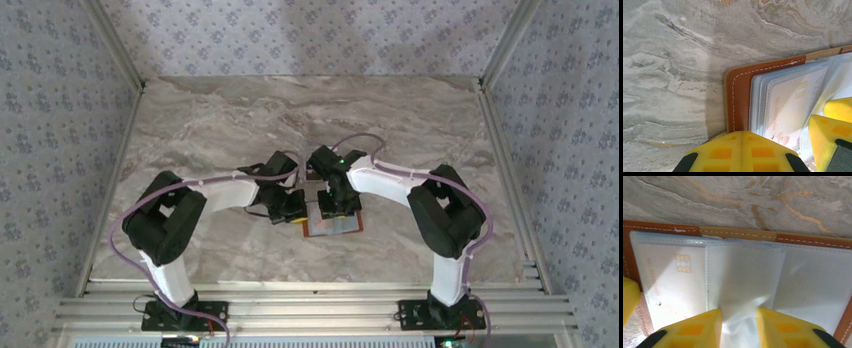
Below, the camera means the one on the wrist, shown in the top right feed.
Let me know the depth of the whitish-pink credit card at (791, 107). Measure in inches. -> Roughly 3.9 inches.
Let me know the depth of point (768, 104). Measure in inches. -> Roughly 3.3 inches.
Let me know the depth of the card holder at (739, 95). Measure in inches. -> Roughly 3.1 inches.
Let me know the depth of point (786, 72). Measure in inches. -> Roughly 3.3 inches.
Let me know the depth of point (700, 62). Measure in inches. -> Roughly 2.5 inches.
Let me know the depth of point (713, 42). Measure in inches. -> Roughly 2.5 inches.
